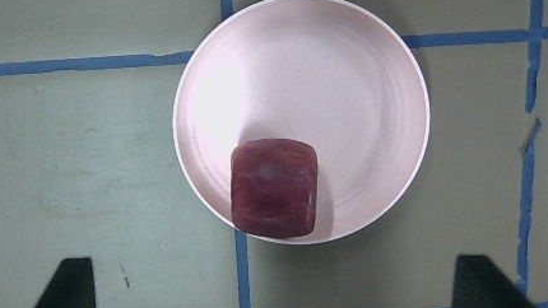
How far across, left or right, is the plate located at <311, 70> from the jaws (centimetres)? 4.6 cm right.
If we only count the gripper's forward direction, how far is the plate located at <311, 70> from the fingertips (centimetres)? 32.3 cm.
